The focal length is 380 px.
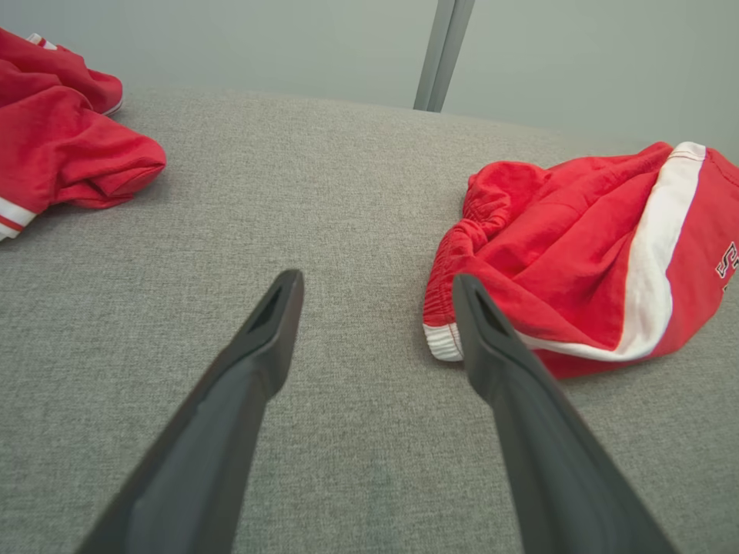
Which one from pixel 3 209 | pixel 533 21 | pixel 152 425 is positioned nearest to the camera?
pixel 152 425

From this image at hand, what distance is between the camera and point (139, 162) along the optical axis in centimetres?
20.9

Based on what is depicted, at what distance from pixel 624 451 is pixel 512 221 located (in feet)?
0.445

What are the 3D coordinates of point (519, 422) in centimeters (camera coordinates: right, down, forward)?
(2.6, 2.5, 6.6)

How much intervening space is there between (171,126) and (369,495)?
0.301m

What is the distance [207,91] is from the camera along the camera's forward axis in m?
0.369

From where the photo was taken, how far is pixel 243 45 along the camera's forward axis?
61.8 centimetres

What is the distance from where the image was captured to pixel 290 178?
26.7 cm

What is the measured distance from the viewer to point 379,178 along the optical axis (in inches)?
11.37

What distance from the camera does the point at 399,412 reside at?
17.3 centimetres

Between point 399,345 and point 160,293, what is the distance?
123mm

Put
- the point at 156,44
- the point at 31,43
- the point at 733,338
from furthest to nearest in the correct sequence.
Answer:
the point at 156,44
the point at 733,338
the point at 31,43

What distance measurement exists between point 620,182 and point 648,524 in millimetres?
279

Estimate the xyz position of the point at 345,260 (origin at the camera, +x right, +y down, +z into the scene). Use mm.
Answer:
(-14, -10, 222)

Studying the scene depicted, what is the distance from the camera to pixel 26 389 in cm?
14.8

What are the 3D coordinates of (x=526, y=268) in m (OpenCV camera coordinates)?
(0.084, -0.005, 0.200)

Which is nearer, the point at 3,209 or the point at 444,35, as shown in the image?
the point at 3,209

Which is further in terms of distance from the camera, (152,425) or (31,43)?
(31,43)

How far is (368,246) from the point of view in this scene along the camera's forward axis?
234 mm

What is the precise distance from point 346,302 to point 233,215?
0.306 feet

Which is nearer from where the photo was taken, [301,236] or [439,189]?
[301,236]

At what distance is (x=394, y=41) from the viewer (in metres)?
0.649

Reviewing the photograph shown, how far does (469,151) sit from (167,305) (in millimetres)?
292
